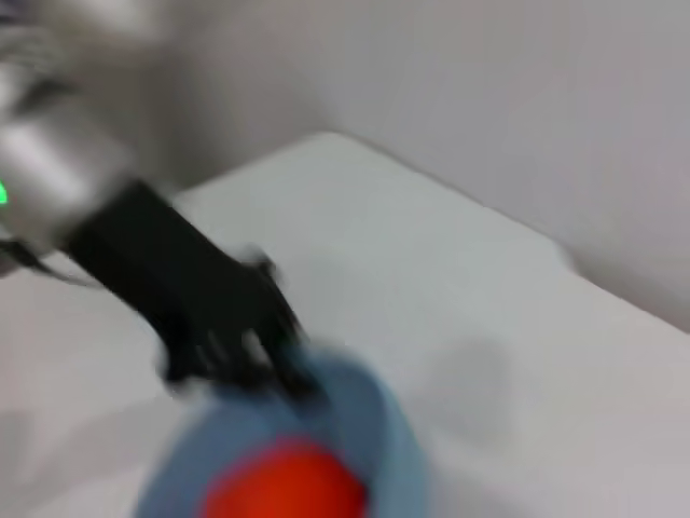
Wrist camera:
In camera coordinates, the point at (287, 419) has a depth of 38.4 cm.
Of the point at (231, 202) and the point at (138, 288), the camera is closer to the point at (138, 288).
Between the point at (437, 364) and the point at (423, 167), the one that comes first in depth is the point at (437, 364).
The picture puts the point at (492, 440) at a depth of 41.6 cm.
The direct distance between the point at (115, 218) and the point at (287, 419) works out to 15.7 cm.
